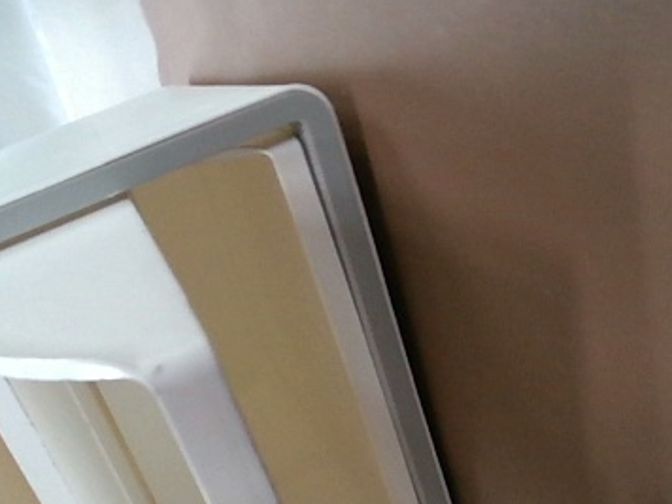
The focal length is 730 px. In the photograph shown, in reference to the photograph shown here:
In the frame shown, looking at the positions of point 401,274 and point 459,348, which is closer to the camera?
point 459,348

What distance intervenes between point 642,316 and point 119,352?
0.111 meters

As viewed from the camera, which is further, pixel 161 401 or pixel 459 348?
pixel 459 348

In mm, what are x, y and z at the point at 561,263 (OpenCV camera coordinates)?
(55, 3, 183)

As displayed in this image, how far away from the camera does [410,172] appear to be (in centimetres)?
24.9

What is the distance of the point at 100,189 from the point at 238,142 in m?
0.051

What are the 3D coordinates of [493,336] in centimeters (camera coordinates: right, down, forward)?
(5.0, 2.7, 23.5)

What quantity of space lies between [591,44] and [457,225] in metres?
0.092

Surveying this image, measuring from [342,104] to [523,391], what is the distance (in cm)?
12.8

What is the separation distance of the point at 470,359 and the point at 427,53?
0.109 metres

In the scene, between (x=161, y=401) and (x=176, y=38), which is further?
(x=176, y=38)

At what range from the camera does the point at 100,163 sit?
0.248m

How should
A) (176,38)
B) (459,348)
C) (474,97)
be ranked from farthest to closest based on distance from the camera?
(176,38) > (459,348) > (474,97)

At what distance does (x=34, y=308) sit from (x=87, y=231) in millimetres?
56

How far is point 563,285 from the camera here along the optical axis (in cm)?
18.6

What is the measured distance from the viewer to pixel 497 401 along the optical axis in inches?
9.85

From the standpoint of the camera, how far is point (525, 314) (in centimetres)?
20.9

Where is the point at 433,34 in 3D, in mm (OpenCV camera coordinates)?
(26, -58, 202)

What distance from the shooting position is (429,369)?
30.6cm

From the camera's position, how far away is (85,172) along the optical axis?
245mm

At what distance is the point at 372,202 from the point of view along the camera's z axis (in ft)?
0.963

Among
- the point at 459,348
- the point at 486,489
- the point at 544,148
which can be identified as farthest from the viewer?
the point at 486,489

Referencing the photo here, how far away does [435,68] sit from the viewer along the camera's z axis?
0.208 meters
